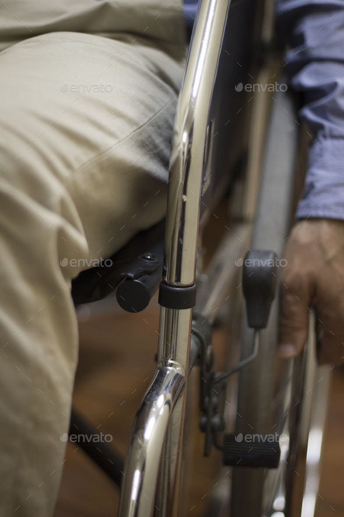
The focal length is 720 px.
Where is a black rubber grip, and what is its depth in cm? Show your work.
Location: (259, 285)
Endpoints: (257, 328), (260, 250)
Size in the image = sqrt((260 - 257)**2 + (328 - 250)**2) = 78 px
Physical size ~ 6.5 cm
Depth = focal length * physical size / size in the image = 720 * 6.5 / 78 = 60.0 cm
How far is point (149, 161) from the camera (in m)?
0.575
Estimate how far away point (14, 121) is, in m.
0.479
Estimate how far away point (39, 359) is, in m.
0.479
